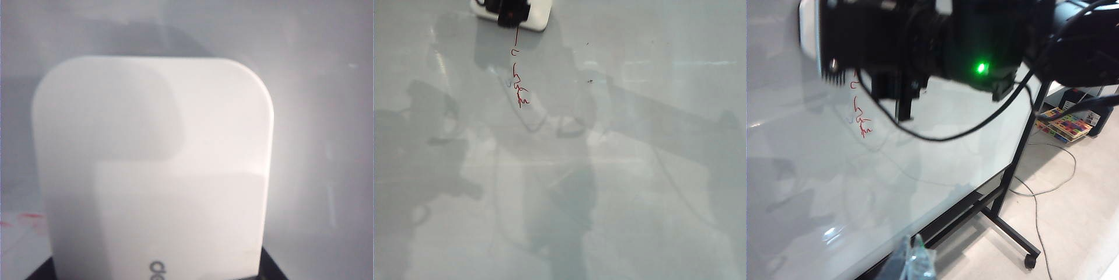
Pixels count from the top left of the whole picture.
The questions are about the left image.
- Tell me the distance between the camera and the spot at pixel column 147, row 179. I need it in centimetres. Use a full sentence.
- The spot at pixel column 147, row 179 is at a depth of 7.0 centimetres.
- The spot at pixel column 164, row 120 is less than 15 centimetres from camera, true? (yes/no)
- yes
- So how far away from us is the eraser at column 154, row 163 in this picture, in centimetres? Use a full sentence.
- In camera coordinates, the eraser at column 154, row 163 has a depth of 7.0 centimetres.
- Where along the depth axis is the spot at pixel column 88, row 61, counting from the camera, in centimetres? Use a full sentence.
- Judging by eye, the spot at pixel column 88, row 61 is 6.4 centimetres from the camera.
- What depth would a depth sensor at the camera report for the spot at pixel column 67, row 230, in centimetres? Use a full sentence.
- Measured from the camera, the spot at pixel column 67, row 230 is 7.2 centimetres away.
- How far does the camera sit from the spot at pixel column 153, row 146, in centimetres? Use a full sentence.
- The range from the camera to the spot at pixel column 153, row 146 is 6.9 centimetres.
- What depth would a depth sensor at the camera report for the spot at pixel column 163, row 199, in centimetres? Use a full sentence.
- Judging by eye, the spot at pixel column 163, row 199 is 7.2 centimetres from the camera.
